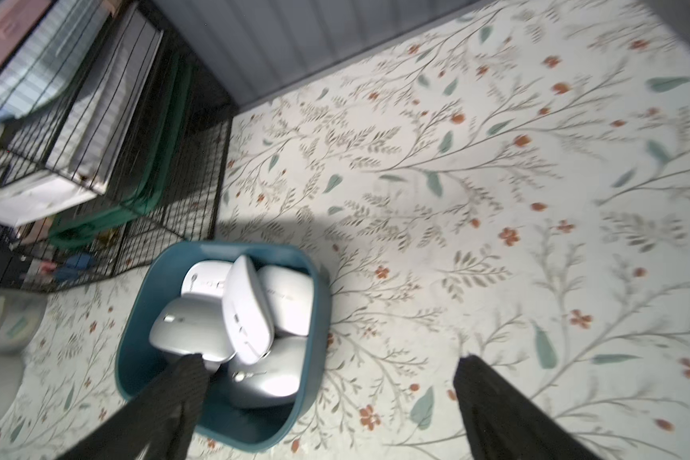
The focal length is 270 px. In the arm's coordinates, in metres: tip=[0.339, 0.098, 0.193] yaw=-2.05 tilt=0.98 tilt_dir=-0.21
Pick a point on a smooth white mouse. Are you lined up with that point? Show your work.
Smooth white mouse: at (287, 284)
Where the gripper would land if lowered vertically: (408, 364)
Gap right in the image ≈ -0.123 m
Gap up in the image ≈ 0.075 m
Image right, in the arm's axes = (cos(yaw), sin(yaw)) = (cos(-2.05), sin(-2.05)) = (-0.461, -0.887)
Image up, in the arm's axes = (-sin(yaw), cos(yaw)) = (0.887, -0.461)
Move = gap right · image right + gap up · image up = -0.123 · (-0.461, -0.887) + 0.075 · (0.887, -0.461) = (0.123, 0.075) m
Goal = tip + move = (0.339, 0.098) + (0.123, 0.075) = (0.462, 0.173) m
Distance to move = √(0.123² + 0.075²) = 0.144 m
Lined up (within 0.02 m)? 0.144 ≥ 0.02, so no
